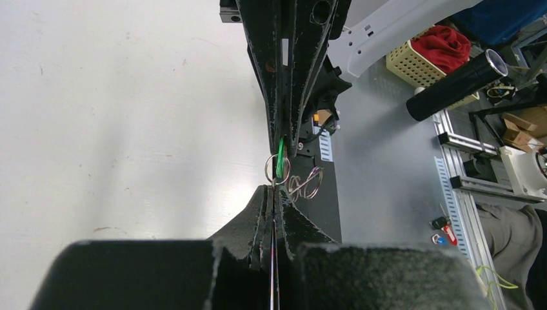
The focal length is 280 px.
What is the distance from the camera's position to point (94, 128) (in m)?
0.38

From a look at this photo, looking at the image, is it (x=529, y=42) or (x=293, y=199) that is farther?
(x=529, y=42)

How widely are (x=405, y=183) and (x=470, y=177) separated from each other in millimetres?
270

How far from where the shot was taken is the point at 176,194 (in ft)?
1.30

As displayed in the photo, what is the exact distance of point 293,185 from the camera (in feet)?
1.61

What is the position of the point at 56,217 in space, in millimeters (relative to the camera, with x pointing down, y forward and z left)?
(71, 324, 259)

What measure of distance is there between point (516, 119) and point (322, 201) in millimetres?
3407

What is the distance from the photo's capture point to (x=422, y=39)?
2.568 ft

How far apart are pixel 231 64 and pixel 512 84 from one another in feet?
11.71

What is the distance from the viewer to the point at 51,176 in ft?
1.10

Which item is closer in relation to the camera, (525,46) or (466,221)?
(466,221)

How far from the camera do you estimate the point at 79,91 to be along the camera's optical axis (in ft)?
1.27

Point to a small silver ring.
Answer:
(277, 169)

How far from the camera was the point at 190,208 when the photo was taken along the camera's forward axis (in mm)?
398

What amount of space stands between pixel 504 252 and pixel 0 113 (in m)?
1.15

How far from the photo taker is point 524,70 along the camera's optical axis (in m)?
2.84

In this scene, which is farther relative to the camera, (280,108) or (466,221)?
(466,221)

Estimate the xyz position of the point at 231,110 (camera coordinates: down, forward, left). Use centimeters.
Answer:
(-8.2, 49.3, 8.0)
